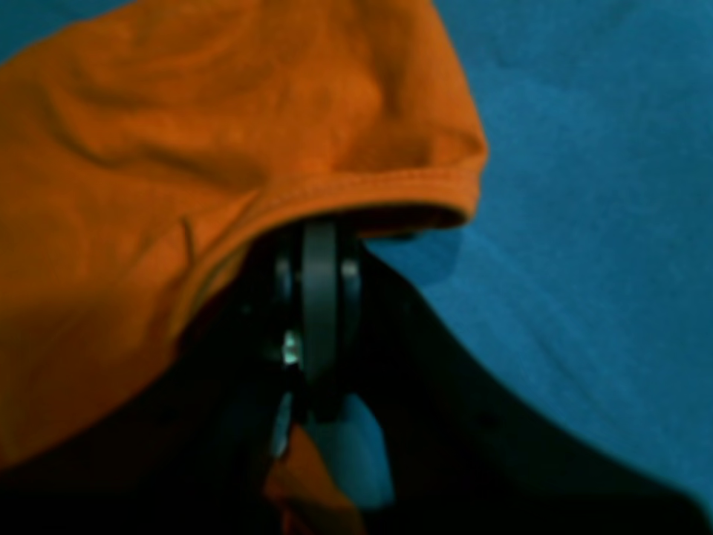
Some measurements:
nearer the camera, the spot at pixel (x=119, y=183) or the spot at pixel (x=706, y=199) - The spot at pixel (x=706, y=199)
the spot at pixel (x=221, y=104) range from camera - 0.13 m
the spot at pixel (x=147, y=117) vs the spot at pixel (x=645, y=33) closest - The spot at pixel (x=645, y=33)
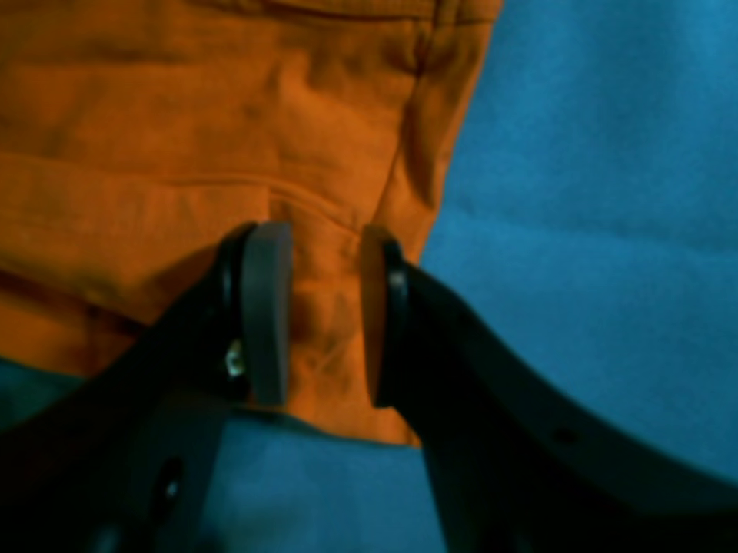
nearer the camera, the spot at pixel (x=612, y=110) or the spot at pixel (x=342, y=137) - The spot at pixel (x=342, y=137)
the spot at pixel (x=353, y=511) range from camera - 0.17 m
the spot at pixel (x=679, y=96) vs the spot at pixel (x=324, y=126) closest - The spot at pixel (x=324, y=126)
